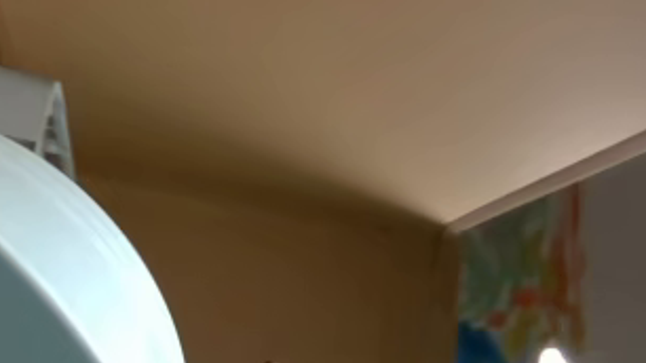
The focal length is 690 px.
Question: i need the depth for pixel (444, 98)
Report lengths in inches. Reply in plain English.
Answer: About 31.6 inches.

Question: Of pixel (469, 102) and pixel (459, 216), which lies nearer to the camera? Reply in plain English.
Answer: Pixel (469, 102), it seems.

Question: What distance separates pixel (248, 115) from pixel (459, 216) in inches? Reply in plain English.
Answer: ~15.5 inches

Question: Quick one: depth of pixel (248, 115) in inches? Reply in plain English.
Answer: Roughly 34.0 inches.

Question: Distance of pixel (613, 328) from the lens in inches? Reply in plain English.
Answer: Roughly 87.6 inches from the viewpoint.

